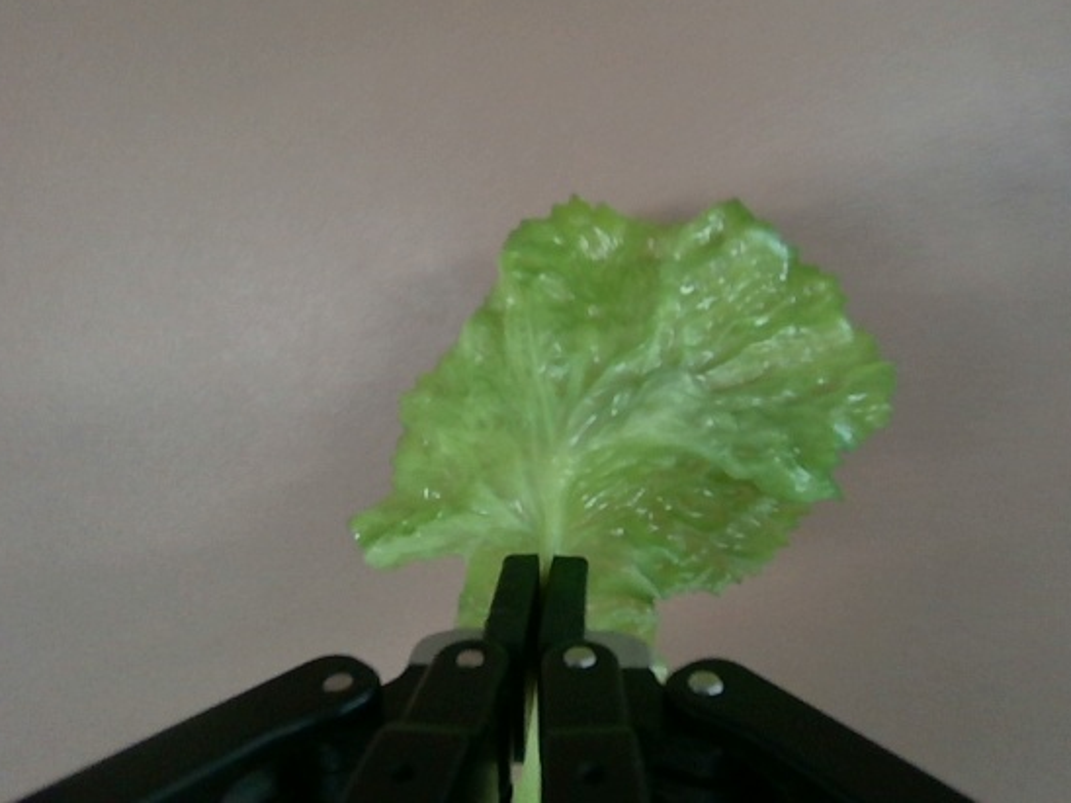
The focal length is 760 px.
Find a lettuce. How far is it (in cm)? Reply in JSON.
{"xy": [634, 422], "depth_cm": 17.6}
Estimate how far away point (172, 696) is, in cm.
30.8
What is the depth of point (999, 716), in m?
0.313
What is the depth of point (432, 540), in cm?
18.6
